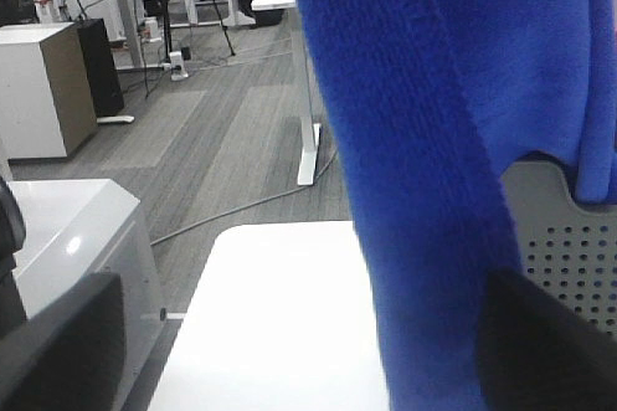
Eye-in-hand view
- how far ahead along the gripper direction is the towel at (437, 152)
- 9 mm.
- Estimate how much forward motion is left before the fingertips draw level with the perforated basket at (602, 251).
- 210 mm.
- Shift needed to aim at the towel, excluding any forward motion?
- 26 mm right, 30 mm up.
- How far left or right of the fingertips is the perforated basket?
- 178 mm right.
